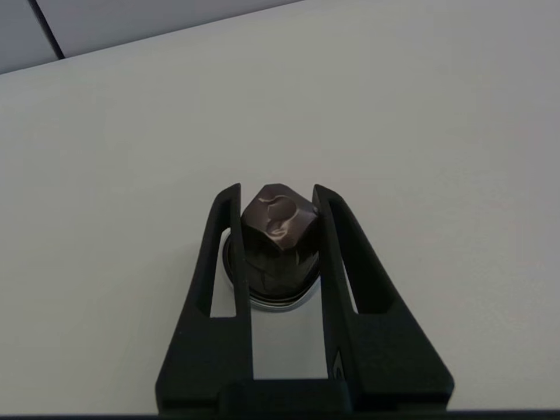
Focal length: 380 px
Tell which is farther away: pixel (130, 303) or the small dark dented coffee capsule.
pixel (130, 303)

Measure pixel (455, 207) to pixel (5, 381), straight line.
0.170 m

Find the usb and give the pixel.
I don't see any usb in this image.

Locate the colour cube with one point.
No colour cube in view, so I can't say.

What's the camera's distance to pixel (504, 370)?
0.116 m

